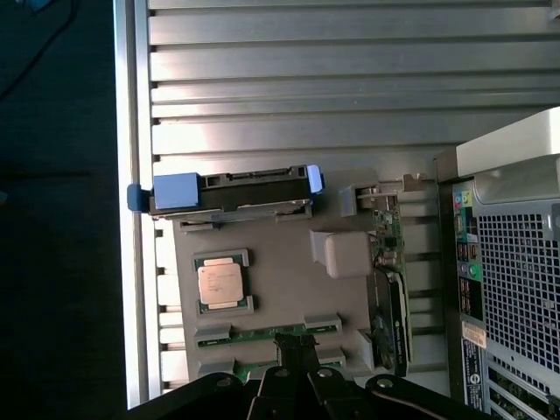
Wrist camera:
For this image, determine the depth of the ram at (x=254, y=333). Use centimeters. Return JSON.

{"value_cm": 34.4}

hey which is further back, point (x=392, y=254) or point (x=63, y=121)
Return JSON.

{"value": "point (x=63, y=121)"}

the depth at point (x=152, y=122)? Use centimeters. Return JSON.

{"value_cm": 37.3}

depth of point (x=14, y=343)
Use centimeters. Return JSON.

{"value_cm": 121.5}

